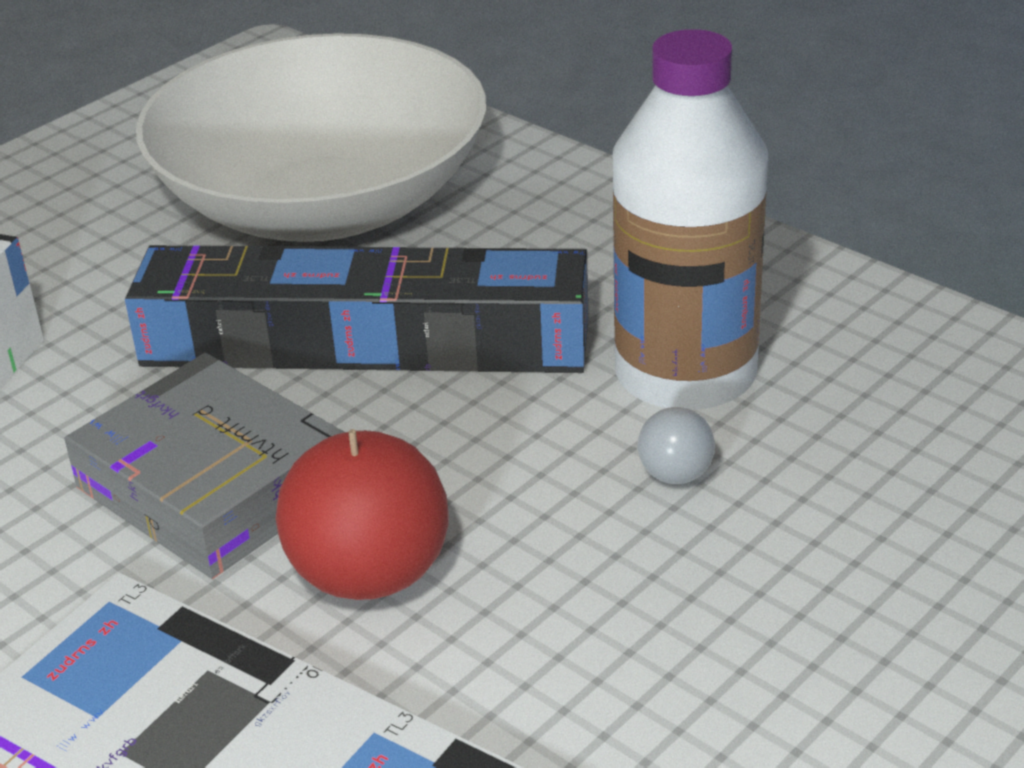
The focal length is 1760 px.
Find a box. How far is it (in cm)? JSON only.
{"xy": [196, 461], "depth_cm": 67.6}
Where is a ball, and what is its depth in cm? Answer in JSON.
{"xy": [676, 445], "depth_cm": 67.5}
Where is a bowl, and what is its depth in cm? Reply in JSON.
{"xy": [313, 133], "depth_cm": 91.7}
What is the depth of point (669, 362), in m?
0.719
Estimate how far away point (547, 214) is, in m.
0.860
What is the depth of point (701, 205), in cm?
67.3
